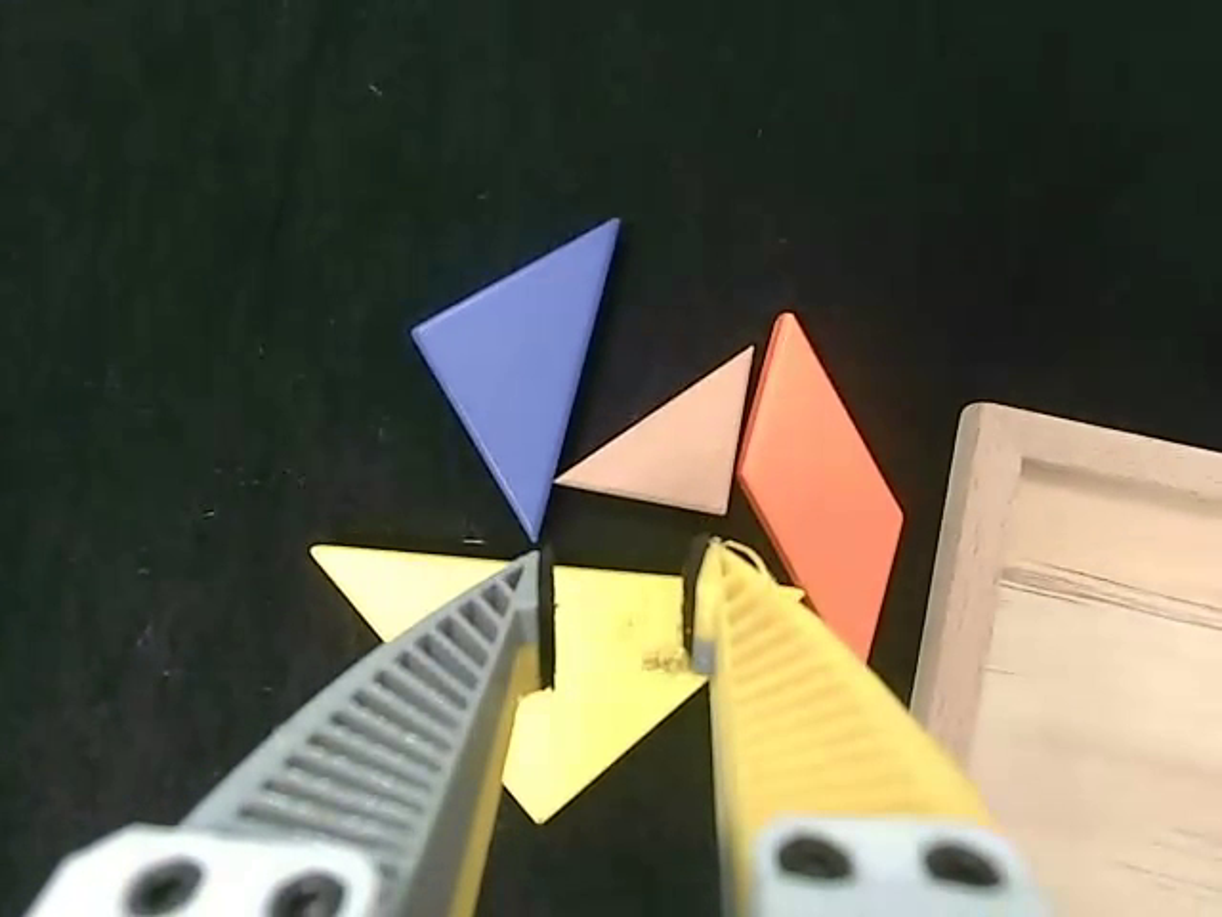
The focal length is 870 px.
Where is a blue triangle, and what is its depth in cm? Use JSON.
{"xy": [503, 352], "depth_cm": 16.9}
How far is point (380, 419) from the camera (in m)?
0.173
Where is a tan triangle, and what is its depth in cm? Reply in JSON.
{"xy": [673, 459], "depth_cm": 17.2}
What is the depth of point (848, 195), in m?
0.184
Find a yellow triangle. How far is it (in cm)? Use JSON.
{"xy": [625, 677], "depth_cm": 16.6}
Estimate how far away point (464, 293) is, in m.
0.176
